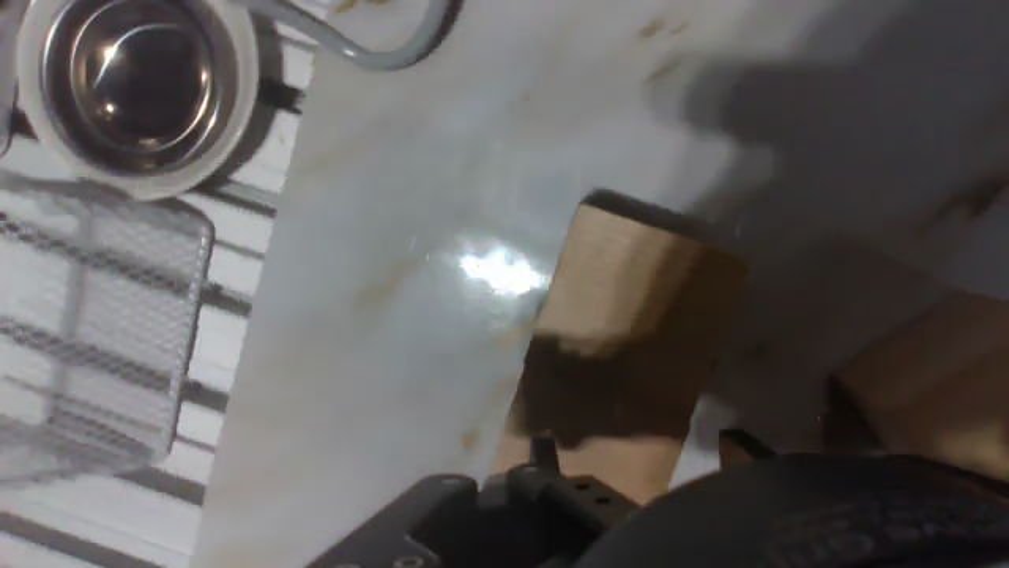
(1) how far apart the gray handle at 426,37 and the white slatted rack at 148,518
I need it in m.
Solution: ~0.250 m
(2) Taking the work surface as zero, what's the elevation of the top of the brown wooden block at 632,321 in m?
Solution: ~0.058 m
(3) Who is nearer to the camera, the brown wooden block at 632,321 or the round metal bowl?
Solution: The brown wooden block
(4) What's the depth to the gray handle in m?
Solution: ~0.293 m
